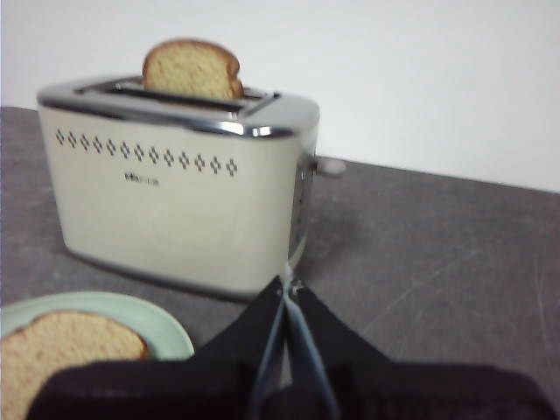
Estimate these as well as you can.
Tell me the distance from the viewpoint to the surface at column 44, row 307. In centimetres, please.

33.2 cm

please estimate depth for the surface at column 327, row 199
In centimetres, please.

62.0 cm

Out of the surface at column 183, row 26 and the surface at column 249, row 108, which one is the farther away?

The surface at column 183, row 26

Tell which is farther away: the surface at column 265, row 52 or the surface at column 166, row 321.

The surface at column 265, row 52

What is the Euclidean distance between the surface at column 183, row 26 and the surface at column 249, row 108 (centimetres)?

50.4 cm

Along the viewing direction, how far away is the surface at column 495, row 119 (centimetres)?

69.0 cm

